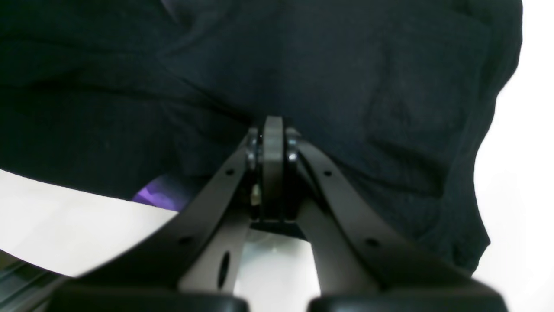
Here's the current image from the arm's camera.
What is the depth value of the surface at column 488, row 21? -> About 20.9 cm.
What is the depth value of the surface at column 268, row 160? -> About 9.5 cm.
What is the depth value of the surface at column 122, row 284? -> About 4.5 cm.
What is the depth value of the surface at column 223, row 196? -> About 7.4 cm.
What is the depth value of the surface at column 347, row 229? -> About 6.1 cm.
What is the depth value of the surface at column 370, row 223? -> About 6.3 cm.
